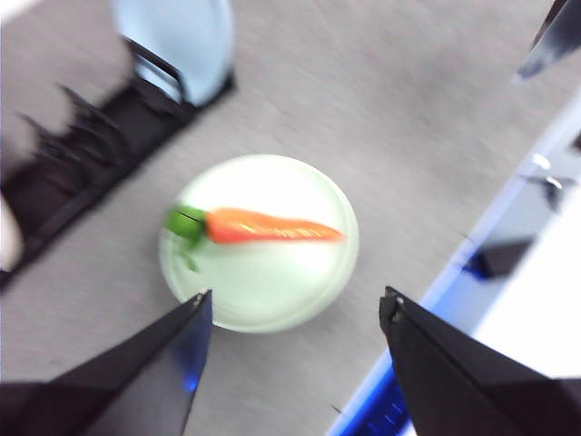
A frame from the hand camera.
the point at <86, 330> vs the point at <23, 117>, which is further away the point at <23, 117>
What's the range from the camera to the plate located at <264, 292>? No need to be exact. 42 cm
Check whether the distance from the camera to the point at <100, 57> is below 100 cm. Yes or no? yes
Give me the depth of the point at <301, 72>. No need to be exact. 56 cm
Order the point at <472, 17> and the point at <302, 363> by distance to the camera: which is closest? the point at <302, 363>
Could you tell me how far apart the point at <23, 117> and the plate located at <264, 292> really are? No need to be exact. 43 cm
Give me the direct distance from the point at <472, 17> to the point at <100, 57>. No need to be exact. 54 cm
